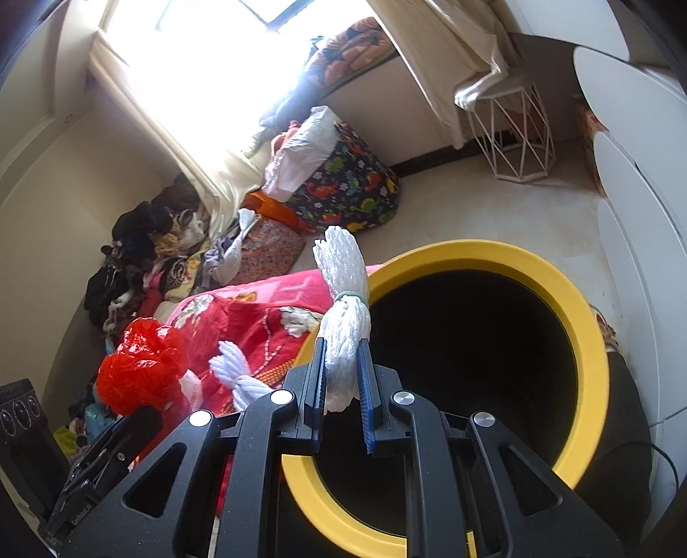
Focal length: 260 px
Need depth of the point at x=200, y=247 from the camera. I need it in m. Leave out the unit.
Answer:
1.696
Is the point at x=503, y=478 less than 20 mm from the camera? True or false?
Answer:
false
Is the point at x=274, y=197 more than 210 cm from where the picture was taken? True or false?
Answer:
false
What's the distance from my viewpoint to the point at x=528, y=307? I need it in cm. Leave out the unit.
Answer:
18.0
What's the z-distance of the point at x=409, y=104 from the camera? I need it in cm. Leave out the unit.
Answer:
105.2
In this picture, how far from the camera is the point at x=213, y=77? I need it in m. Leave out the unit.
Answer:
1.381
